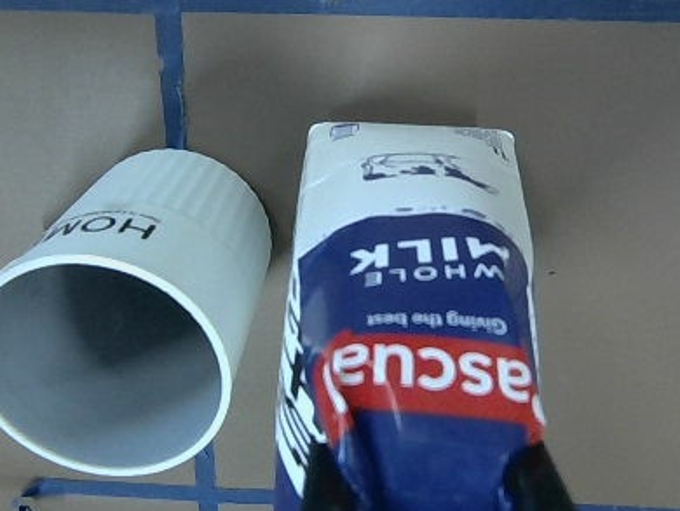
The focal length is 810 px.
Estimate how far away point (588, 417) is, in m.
0.358
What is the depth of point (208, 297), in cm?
24.3
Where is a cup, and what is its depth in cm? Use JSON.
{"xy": [96, 349], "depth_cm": 30.6}
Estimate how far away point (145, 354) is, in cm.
31.3
